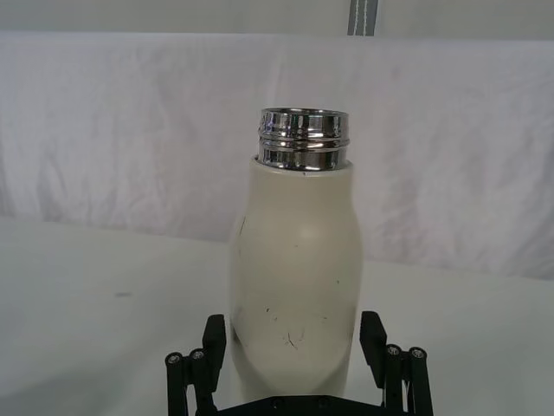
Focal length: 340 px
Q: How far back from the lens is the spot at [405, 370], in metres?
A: about 0.146 metres
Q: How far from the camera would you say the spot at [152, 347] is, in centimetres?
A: about 32.0 centimetres
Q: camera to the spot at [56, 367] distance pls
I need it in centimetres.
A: about 29.4 centimetres
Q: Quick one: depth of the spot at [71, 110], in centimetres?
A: about 58.2 centimetres
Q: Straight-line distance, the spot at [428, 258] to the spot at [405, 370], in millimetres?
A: about 448 millimetres
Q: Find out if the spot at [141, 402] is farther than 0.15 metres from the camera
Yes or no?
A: yes
